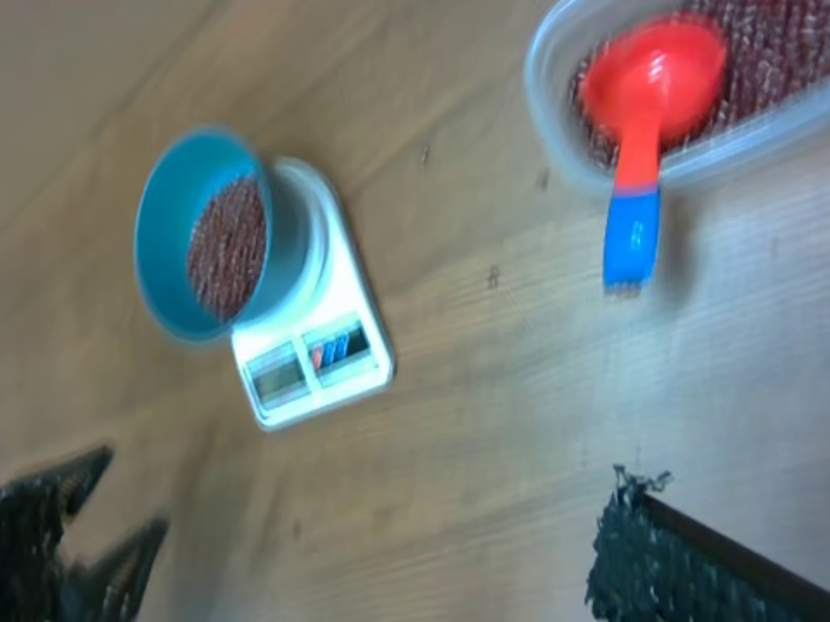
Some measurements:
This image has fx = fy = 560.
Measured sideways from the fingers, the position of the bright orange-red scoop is 16.7 centimetres to the right.
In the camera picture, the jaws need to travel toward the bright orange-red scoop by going up.
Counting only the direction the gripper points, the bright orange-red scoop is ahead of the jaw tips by 24.6 centimetres.
